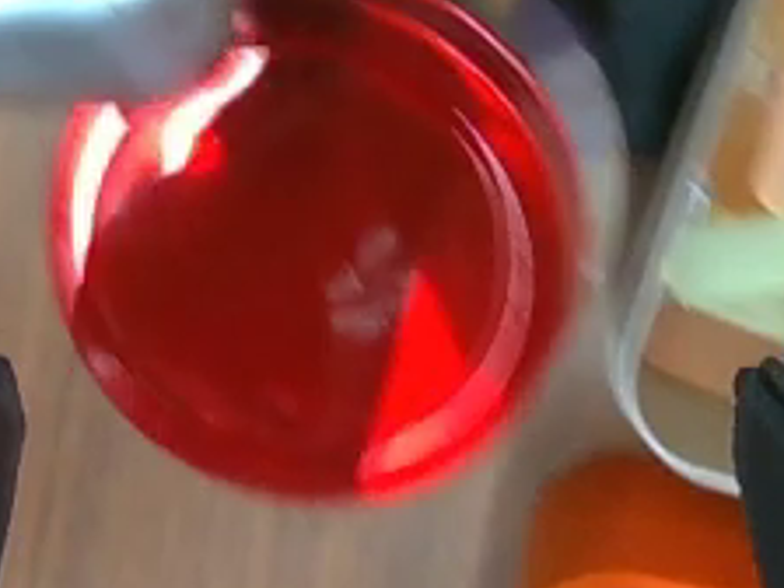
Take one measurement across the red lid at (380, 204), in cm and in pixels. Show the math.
Real span: about 6.2 cm
Endpoints: (115, 403), (538, 86)
Apparent span = sqrt((538 - 115)^2 + (403 - 86)^2) = 529 px
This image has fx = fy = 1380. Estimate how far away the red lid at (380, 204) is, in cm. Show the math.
Distance from the camera = focal length * real span / apparent span = 1380 * 6.2 / 529 = 16.2 cm
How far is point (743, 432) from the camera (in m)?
0.151
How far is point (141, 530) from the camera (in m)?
0.325
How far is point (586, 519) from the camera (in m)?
0.276
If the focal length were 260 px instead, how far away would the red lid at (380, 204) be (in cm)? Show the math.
Distance from the camera = focal length * real span / apparent span = 260 * 6.2 / 529 = 3.0 cm
